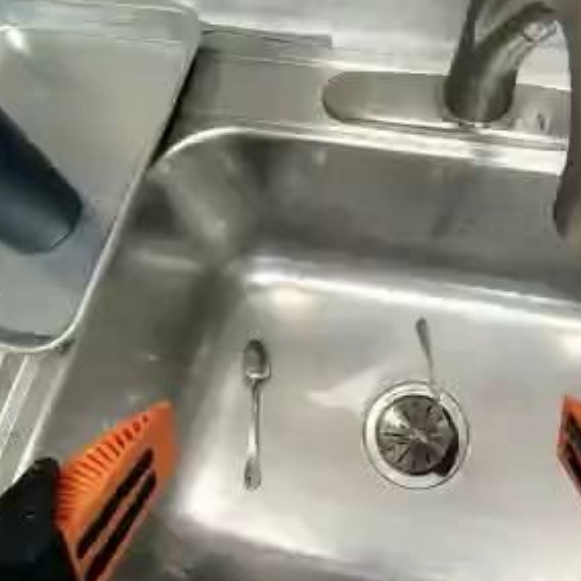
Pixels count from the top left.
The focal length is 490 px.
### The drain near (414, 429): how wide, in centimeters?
12

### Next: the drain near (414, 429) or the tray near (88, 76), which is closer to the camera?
tray

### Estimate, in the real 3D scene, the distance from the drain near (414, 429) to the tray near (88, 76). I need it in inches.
19

